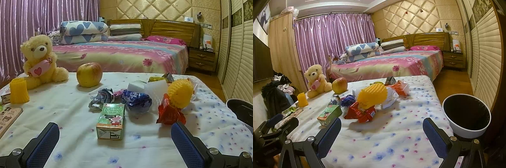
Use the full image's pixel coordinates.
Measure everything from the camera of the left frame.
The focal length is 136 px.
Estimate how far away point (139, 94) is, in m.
0.325
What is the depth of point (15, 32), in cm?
174.2
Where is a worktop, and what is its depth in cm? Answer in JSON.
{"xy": [136, 164], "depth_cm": 19.0}
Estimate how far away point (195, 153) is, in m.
0.064
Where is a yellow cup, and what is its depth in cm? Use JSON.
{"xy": [18, 91], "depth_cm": 34.6}
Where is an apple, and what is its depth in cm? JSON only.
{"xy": [89, 75], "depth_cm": 44.7}
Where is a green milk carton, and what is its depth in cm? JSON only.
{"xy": [111, 120], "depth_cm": 25.6}
